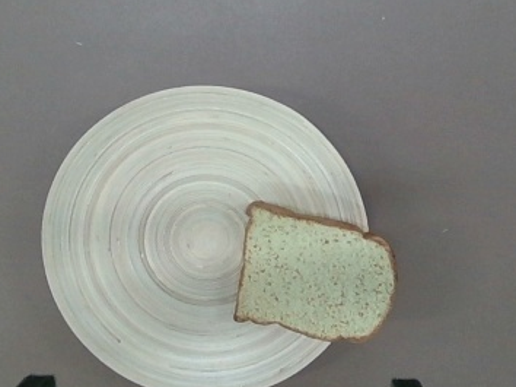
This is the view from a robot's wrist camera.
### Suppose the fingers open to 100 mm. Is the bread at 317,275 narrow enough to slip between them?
no

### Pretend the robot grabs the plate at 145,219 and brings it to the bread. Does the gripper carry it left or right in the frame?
right

